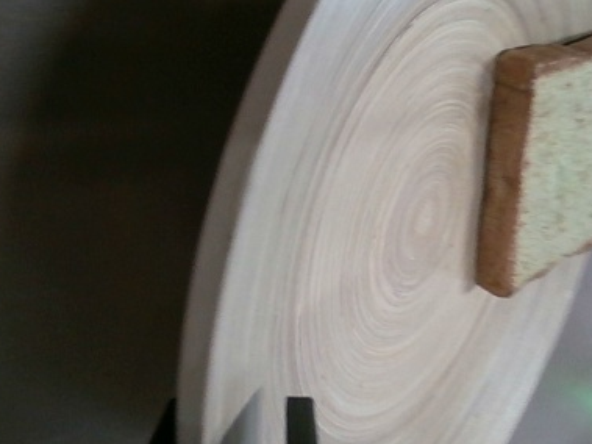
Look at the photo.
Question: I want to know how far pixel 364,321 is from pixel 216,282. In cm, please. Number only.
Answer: 10.8

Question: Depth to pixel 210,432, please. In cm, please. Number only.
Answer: 11.7

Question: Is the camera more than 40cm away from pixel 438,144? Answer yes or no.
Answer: No.

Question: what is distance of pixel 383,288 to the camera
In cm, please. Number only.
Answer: 21.0

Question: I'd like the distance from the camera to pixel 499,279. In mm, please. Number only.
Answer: 251

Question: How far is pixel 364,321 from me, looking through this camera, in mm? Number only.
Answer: 206

